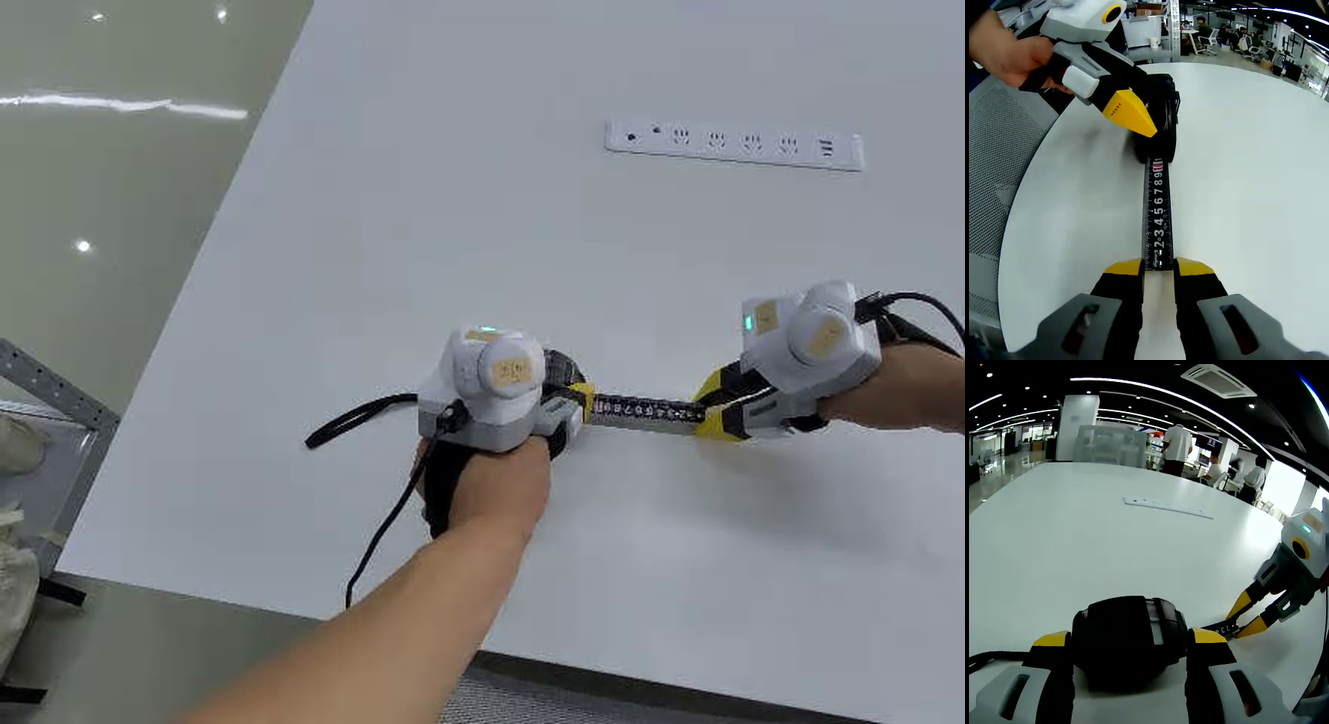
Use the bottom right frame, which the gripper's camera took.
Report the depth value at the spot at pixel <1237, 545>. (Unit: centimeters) About 36.7 centimeters
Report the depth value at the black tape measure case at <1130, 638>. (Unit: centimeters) About 6.6 centimeters
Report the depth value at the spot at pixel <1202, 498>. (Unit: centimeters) About 63.9 centimeters
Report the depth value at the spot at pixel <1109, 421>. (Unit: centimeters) About 466.9 centimeters
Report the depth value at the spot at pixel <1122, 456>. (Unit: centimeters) About 95.2 centimeters
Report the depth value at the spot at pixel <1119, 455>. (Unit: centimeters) About 94.2 centimeters
